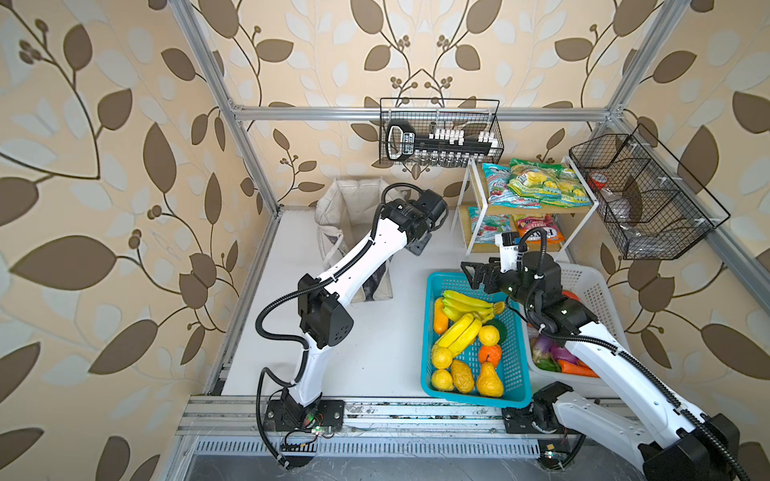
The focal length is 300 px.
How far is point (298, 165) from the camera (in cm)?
110.9
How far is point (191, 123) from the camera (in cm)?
78.7
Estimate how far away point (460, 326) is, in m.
0.812
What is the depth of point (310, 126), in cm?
98.8
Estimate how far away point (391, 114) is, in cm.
91.8
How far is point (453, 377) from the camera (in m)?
0.780
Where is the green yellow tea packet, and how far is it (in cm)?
(529, 179), 75.6 cm
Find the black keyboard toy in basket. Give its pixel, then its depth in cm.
(442, 145), 84.5 cm
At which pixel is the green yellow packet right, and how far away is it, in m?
(573, 193), 0.762 m
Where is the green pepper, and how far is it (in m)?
(548, 363), 0.775 m
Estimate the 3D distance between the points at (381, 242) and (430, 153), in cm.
43.5
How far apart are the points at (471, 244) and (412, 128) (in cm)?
37.2
